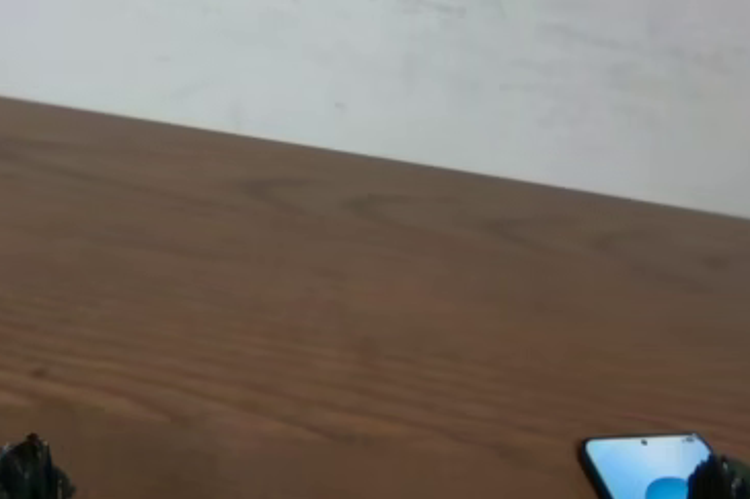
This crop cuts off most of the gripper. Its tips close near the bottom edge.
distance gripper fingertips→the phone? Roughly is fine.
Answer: 28 centimetres
